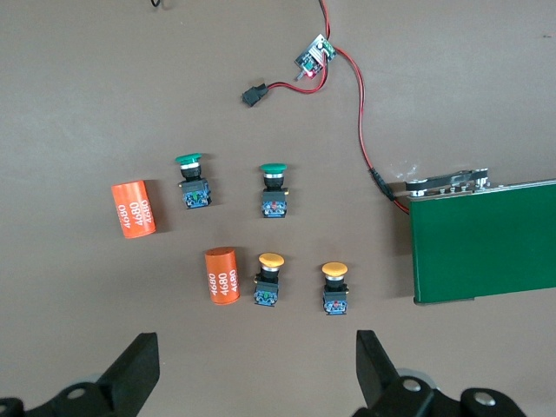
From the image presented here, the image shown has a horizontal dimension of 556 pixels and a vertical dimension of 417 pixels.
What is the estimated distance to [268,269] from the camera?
0.51 metres

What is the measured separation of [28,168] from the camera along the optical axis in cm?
51.8

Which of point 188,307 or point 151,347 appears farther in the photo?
point 188,307

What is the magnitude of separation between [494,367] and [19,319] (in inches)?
32.17

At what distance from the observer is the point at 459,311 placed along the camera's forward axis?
55.4 centimetres

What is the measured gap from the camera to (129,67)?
486 millimetres

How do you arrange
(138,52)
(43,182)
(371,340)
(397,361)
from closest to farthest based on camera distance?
1. (371,340)
2. (138,52)
3. (43,182)
4. (397,361)

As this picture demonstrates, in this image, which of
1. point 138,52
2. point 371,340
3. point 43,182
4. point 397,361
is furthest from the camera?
point 397,361

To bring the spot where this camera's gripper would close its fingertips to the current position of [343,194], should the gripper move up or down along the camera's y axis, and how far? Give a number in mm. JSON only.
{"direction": "up", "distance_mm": 90}

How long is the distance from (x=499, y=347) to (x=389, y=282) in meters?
0.23

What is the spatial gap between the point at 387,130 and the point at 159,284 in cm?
43.5

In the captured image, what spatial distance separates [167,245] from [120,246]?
77 mm

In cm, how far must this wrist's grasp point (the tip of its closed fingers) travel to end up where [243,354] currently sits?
45.5

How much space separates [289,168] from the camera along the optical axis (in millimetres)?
513

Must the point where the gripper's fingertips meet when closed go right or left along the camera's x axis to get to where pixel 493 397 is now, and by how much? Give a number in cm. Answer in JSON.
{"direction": "right", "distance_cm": 7.0}

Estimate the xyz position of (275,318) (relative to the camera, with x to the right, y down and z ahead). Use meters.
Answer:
(-0.008, 0.178, 0.563)

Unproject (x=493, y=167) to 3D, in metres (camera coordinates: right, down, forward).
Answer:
(0.322, -0.068, 0.505)

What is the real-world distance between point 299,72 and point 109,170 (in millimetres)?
325

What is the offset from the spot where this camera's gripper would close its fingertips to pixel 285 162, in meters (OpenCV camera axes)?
(0.017, -0.138, 0.347)

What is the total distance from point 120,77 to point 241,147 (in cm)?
20.3

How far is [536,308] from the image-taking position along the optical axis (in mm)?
550

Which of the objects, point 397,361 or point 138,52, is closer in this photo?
point 138,52

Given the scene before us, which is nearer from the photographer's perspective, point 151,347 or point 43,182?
point 151,347

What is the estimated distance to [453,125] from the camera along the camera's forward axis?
49.4cm

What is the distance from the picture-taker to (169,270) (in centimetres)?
55.0

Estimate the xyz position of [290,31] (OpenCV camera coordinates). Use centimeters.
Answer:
(1.4, -25.5, 47.3)

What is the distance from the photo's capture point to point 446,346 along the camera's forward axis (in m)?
0.57
